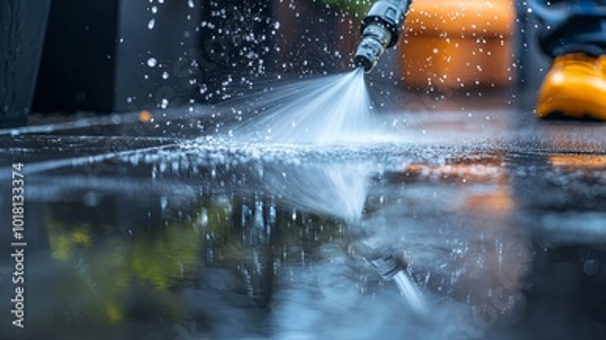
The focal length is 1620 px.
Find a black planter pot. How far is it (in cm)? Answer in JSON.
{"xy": [118, 46], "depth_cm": 309.0}
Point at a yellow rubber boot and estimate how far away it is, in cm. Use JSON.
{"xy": [580, 90], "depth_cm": 288.0}
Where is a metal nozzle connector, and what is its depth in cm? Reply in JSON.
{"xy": [381, 27], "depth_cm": 239.4}
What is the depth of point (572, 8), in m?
3.128
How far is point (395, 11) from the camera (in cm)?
242.2
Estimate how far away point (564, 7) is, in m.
3.150
